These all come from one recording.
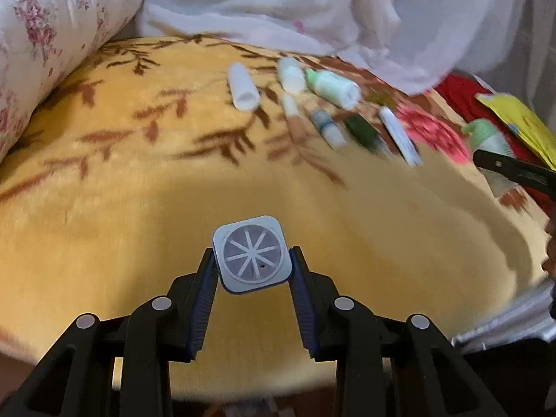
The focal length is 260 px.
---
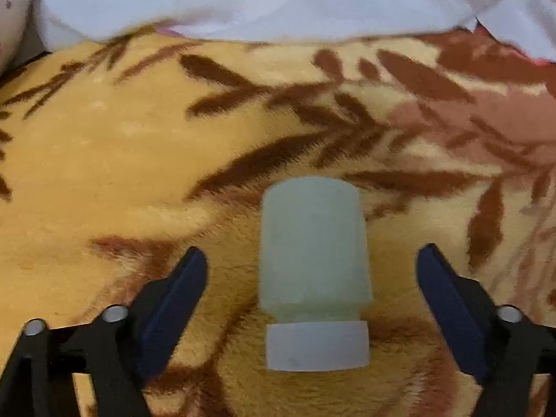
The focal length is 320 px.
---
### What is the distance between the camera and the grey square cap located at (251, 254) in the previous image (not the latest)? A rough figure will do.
4 inches.

